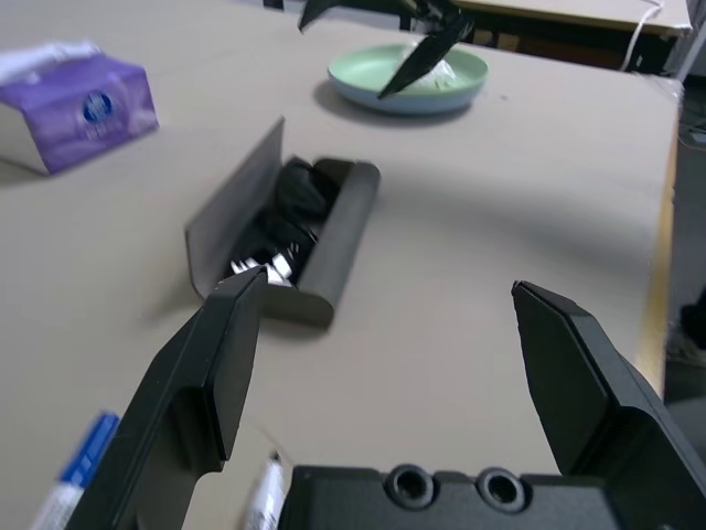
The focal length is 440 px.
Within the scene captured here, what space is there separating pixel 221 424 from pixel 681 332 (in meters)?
1.405

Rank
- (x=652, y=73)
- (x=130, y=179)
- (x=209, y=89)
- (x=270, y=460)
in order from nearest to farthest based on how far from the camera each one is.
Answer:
1. (x=270, y=460)
2. (x=130, y=179)
3. (x=209, y=89)
4. (x=652, y=73)

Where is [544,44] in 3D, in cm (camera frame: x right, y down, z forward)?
(43.5, -51.1, 97.3)

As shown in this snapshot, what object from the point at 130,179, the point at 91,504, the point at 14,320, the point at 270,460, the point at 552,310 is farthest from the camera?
the point at 130,179

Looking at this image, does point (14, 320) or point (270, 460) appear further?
point (14, 320)

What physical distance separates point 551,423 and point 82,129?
1.371 ft

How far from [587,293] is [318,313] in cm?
17.9

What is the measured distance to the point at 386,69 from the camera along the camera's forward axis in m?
0.579

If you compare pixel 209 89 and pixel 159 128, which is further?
pixel 209 89

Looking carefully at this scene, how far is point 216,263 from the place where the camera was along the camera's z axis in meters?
0.279

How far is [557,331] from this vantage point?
0.099 meters

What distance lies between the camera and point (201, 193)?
358 millimetres

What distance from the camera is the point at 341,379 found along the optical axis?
9.10 inches

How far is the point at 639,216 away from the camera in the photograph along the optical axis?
35.1 cm

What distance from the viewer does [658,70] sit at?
895 mm

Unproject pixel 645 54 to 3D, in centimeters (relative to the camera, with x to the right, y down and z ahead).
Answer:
(60.8, -44.6, 88.8)

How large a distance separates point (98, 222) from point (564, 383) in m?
0.334

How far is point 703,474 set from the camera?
6.6 cm

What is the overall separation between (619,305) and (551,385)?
21.6cm

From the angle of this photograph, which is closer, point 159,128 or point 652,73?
point 159,128

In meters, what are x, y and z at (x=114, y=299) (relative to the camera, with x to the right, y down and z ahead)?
(-0.147, 0.019, 0.266)

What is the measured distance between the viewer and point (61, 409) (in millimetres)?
211

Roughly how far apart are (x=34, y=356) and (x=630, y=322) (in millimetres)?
346
